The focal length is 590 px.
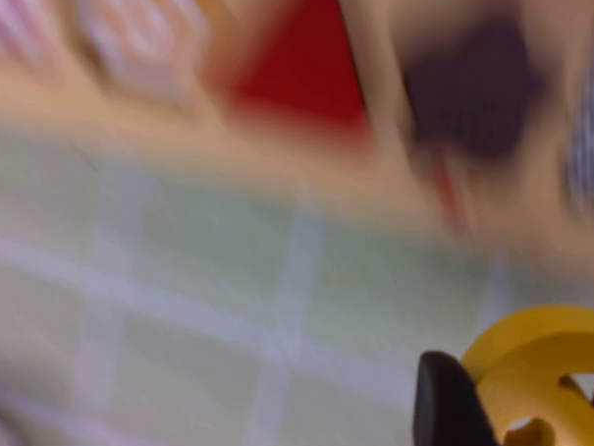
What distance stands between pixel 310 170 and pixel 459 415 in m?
0.088

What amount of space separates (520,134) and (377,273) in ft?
0.172

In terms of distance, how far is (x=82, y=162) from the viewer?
17.1 centimetres

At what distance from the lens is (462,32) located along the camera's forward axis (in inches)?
5.89

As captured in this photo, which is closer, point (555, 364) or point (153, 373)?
point (555, 364)

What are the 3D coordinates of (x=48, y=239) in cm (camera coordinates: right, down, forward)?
(-7.4, 0.5, 17.7)

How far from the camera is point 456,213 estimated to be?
160mm

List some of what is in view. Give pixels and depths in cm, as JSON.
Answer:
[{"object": "star", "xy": [470, 87], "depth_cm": 14.9}, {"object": "red triangle", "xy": [298, 78], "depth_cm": 15.7}]

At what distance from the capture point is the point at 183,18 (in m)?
0.160

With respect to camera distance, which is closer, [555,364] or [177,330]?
[555,364]

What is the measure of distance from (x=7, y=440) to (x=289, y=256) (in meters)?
0.109

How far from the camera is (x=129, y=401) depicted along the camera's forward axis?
18.2 cm

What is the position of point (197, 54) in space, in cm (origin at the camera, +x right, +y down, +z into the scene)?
(-2.7, -4.6, 16.1)

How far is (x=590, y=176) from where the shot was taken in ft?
0.511

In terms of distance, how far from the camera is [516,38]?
0.149 metres

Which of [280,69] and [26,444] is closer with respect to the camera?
[280,69]

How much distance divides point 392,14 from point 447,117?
30mm

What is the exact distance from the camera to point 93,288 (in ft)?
0.584
